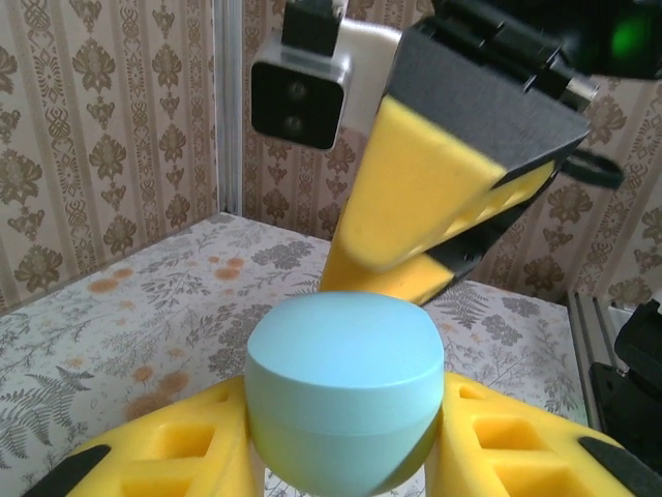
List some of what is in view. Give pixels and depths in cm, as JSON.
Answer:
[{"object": "case", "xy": [347, 384], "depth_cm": 6.4}]

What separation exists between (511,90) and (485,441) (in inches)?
3.40

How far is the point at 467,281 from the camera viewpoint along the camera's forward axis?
2.371 feet

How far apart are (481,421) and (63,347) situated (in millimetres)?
541

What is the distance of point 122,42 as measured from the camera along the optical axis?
618mm

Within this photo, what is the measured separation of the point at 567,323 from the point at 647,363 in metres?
0.240

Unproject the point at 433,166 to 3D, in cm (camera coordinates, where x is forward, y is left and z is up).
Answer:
(9.3, -2.3, 1.9)

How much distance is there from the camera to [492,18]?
12.9 cm

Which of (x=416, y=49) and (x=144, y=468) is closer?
(x=144, y=468)

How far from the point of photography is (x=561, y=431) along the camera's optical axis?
0.070m

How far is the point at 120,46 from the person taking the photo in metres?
0.615

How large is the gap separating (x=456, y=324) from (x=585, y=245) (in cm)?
28.7

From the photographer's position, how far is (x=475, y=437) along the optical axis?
0.222ft

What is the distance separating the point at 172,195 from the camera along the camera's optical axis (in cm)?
79.7

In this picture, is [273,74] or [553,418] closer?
[553,418]

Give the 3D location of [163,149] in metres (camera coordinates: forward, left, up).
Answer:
(0.745, 0.317, 0.185)

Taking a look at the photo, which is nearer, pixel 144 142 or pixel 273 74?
pixel 273 74

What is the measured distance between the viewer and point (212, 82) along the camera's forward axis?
817 mm
